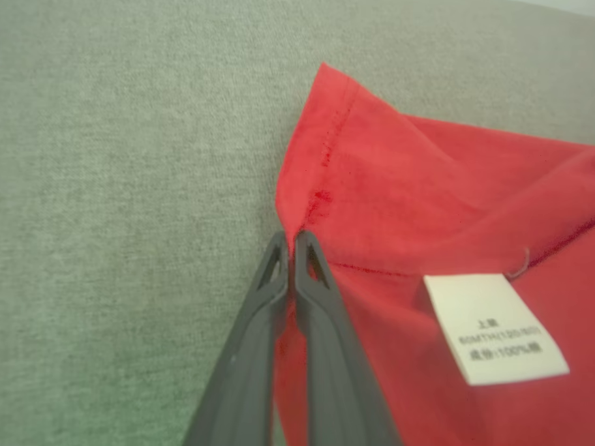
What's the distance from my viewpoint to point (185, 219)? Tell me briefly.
From the viewpoint of this photo, point (185, 219) is 12.1 cm away.
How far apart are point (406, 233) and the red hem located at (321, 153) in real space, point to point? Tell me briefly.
distance from point (406, 233) to the red hem located at (321, 153) is roughly 4.9 cm
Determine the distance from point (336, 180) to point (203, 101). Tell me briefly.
The segment joining point (336, 180) and point (203, 101) has a length of 7.3 cm.
